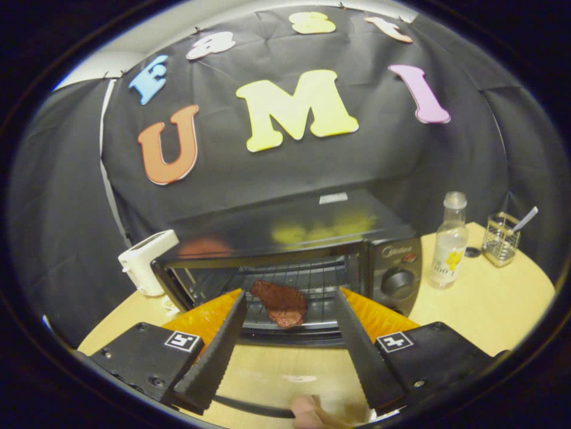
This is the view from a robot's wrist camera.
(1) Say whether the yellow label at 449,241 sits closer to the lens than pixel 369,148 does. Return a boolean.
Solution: true
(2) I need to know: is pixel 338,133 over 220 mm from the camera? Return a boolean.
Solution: true
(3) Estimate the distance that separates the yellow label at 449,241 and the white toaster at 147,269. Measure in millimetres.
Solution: 700 mm
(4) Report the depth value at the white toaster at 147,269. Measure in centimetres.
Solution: 41.5 cm
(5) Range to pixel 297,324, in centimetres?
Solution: 24.4 cm
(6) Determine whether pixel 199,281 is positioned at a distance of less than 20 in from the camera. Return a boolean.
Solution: true
